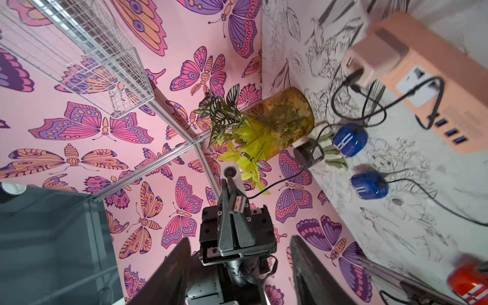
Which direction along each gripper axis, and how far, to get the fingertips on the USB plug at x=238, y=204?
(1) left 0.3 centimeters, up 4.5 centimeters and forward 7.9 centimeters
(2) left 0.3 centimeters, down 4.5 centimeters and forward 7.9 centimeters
2
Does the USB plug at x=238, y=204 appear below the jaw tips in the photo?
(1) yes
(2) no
2
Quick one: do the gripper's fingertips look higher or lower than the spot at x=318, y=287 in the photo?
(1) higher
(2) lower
1
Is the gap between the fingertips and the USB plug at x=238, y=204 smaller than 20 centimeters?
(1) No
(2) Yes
2
